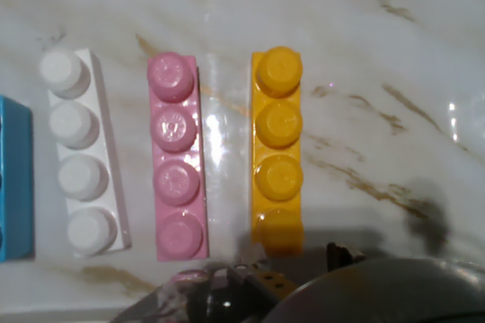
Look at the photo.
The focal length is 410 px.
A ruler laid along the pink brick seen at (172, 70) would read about 12.2 centimeters.
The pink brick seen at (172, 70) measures 3.1 centimeters across.
